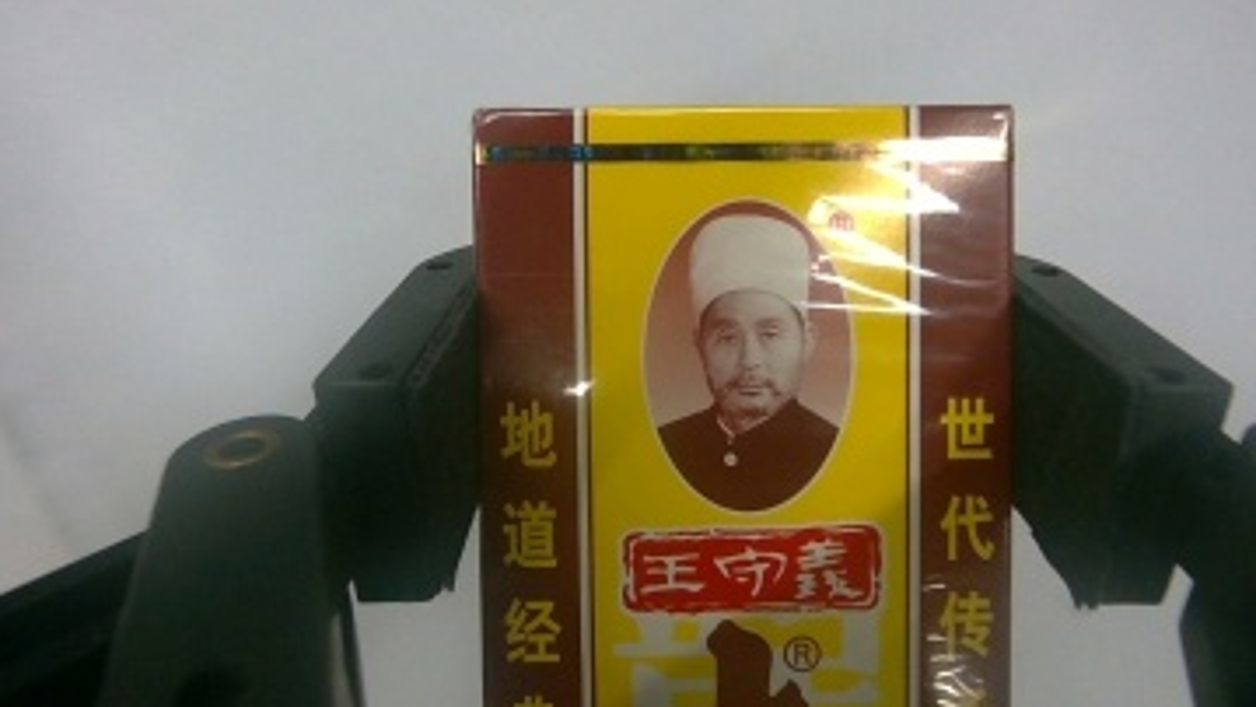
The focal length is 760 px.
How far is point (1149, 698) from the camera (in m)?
0.15
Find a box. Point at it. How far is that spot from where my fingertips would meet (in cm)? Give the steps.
Where the fingertips would meet: at (750, 335), depth ≈ 11.2 cm
Box: at (746, 260), depth ≈ 9.1 cm
Forward = object depth − fingertip depth = 9.1 − 11.2 = -2.1 cm
Right of the fingertips ≈ -0.2 cm
Down from the fingertips ≈ -0.9 cm
Distance = √(forward² + right² + down²) = √((-2.1)² + (-0.2)² + (-0.9)²) = 2.3 cm
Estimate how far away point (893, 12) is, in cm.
20.2
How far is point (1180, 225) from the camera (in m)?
0.18
